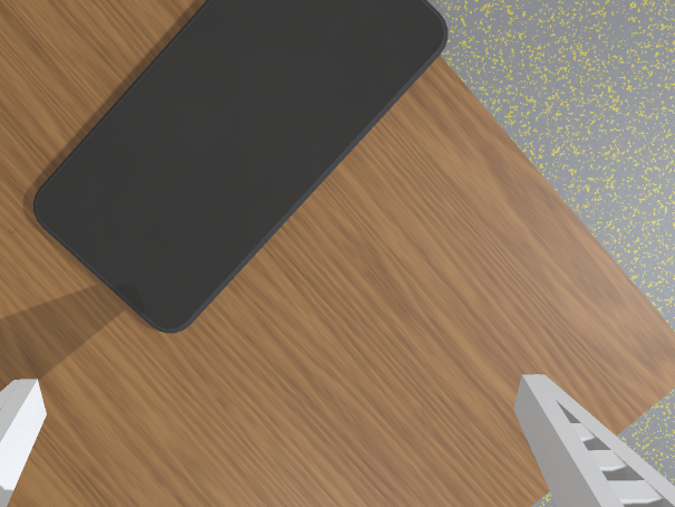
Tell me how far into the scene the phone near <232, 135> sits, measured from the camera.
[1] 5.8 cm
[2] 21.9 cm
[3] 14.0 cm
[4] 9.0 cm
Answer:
2
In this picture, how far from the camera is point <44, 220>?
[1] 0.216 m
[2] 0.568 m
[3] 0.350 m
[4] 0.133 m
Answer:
1
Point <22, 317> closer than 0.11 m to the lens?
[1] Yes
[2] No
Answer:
2
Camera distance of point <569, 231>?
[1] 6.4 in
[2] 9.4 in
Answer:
2
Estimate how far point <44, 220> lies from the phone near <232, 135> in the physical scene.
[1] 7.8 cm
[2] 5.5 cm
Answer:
1
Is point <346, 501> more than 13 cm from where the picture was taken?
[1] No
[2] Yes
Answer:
2
